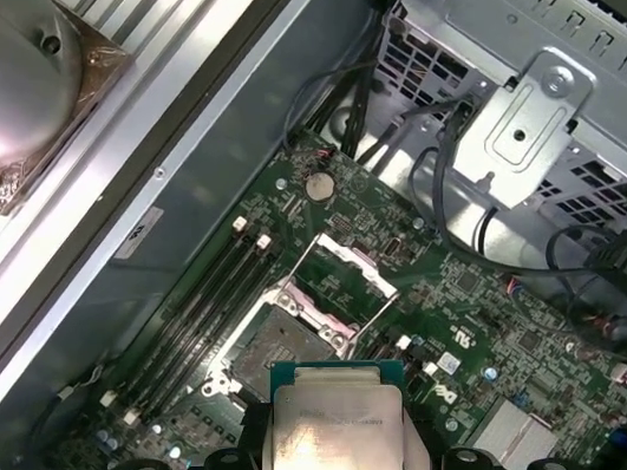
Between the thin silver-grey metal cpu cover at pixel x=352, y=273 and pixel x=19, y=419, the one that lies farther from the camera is the thin silver-grey metal cpu cover at pixel x=352, y=273.
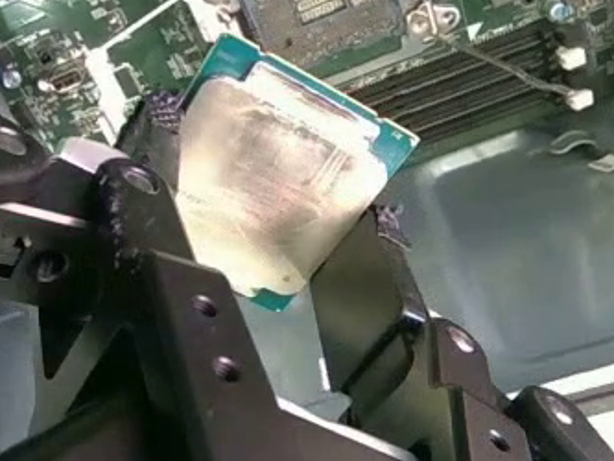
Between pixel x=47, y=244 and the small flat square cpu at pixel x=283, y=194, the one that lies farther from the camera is the small flat square cpu at pixel x=283, y=194.
